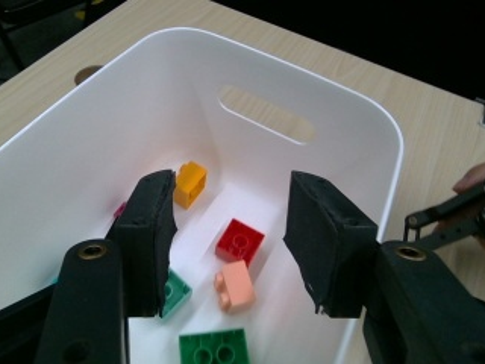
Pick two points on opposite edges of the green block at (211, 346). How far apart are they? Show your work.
Physical size ≈ 4.7 cm
Edges: (179, 346), (246, 346)
Size in the image = 246 − 179 = 67 px
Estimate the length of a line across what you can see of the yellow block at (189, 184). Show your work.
Physical size ≈ 4.5 cm
Edges: (180, 207), (198, 163)
Size in the image = √((198 − 180)² + (207 − 163)²) = 48 px
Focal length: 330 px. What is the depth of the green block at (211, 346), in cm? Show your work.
Distance = focal length × physical size / size in the image = 330 × 4.7 / 67 = 23.1 cm
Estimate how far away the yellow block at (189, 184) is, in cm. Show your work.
Distance = focal length × physical size / size in the image = 330 × 4.5 / 48 = 30.9 cm
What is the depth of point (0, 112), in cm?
38.3
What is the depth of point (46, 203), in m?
0.22
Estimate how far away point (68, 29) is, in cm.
156.8
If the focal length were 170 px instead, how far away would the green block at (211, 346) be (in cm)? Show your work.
Distance = focal length × physical size / size in the image = 170 × 4.7 / 67 = 11.9 cm
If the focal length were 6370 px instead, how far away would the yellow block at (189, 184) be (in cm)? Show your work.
Distance = focal length × physical size / size in the image = 6370 × 4.5 / 48 = 597.2 cm
